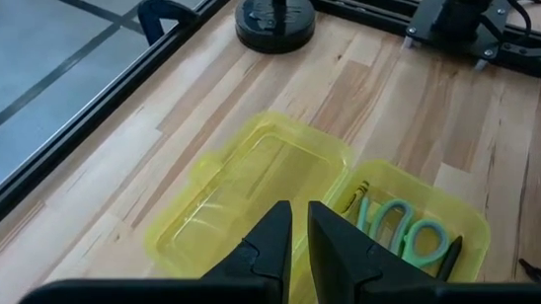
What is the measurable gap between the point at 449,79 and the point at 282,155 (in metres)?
0.268

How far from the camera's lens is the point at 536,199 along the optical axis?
34.8cm

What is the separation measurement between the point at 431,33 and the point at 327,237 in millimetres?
488

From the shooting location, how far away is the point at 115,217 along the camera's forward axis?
35.3cm

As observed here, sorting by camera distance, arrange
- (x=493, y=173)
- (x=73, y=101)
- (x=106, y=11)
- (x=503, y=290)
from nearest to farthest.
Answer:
(x=503, y=290) < (x=493, y=173) < (x=73, y=101) < (x=106, y=11)

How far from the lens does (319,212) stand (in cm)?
9.5

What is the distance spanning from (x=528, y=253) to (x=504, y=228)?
0.030 metres

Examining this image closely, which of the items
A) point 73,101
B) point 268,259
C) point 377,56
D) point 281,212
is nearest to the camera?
point 268,259

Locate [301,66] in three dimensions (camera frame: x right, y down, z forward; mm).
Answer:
(46, -125, 474)

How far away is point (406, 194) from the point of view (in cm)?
35.1

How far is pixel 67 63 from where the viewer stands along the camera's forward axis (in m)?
1.771

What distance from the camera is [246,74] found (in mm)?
468

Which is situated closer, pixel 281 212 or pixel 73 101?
pixel 281 212

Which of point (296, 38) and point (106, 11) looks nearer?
point (296, 38)

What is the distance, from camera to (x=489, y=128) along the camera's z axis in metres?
0.402

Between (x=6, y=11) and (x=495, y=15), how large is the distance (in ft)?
8.704

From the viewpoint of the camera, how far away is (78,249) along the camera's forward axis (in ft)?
1.097

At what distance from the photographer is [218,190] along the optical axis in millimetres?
367

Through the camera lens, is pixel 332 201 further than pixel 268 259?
Yes

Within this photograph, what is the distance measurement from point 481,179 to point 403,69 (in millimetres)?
188

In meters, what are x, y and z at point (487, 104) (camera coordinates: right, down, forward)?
(0.290, -0.064, 0.424)

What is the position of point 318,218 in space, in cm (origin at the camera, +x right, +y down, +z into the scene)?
(1.4, 1.9, 9.1)

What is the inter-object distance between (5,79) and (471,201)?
2.198 metres
